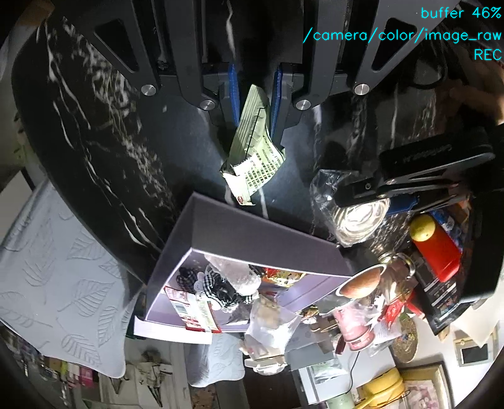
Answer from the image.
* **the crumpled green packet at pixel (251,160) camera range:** 0.104 meters
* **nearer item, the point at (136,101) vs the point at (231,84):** the point at (231,84)
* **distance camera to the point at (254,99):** 0.098 meters
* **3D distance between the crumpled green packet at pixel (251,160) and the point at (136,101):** 0.093 meters
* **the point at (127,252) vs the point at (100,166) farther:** the point at (127,252)
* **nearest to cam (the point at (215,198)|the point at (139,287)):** the point at (215,198)
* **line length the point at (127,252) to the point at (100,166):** 0.122 meters
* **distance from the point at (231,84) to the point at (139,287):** 0.576 meters
